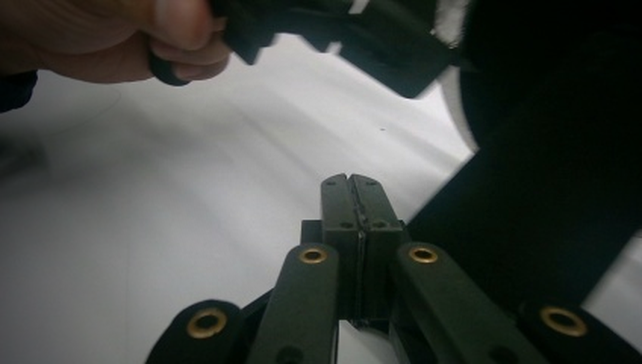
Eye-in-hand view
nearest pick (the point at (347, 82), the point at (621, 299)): the point at (621, 299)
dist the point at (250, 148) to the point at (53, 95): 0.166 metres
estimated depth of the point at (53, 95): 0.248 metres
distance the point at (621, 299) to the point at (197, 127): 0.253 metres
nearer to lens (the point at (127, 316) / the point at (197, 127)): the point at (127, 316)
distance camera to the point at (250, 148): 0.216 metres
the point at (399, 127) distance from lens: 0.230 metres
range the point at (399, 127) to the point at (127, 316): 0.191 metres
